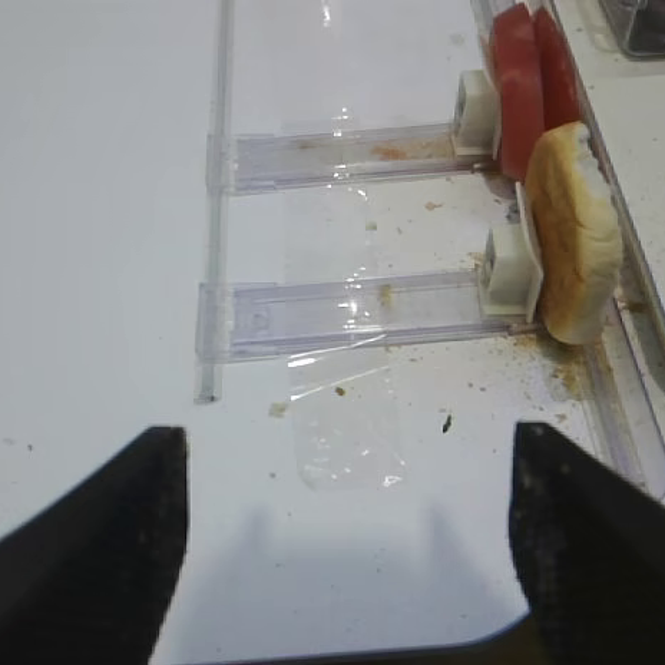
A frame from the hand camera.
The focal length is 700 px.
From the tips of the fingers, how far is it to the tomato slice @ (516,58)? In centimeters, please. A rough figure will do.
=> 26
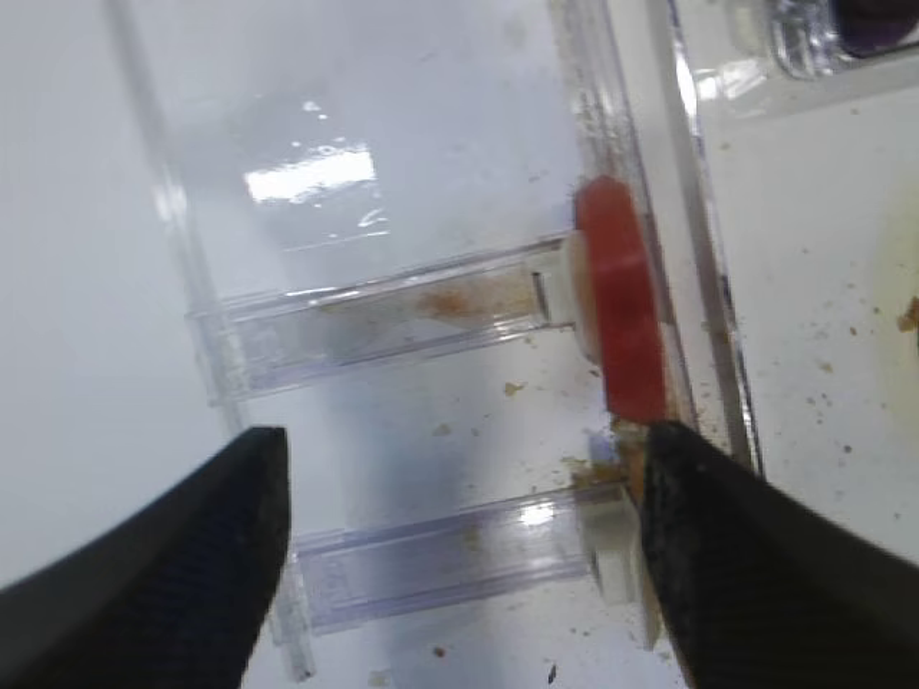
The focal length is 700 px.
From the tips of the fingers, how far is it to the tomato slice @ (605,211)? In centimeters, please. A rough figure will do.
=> 12
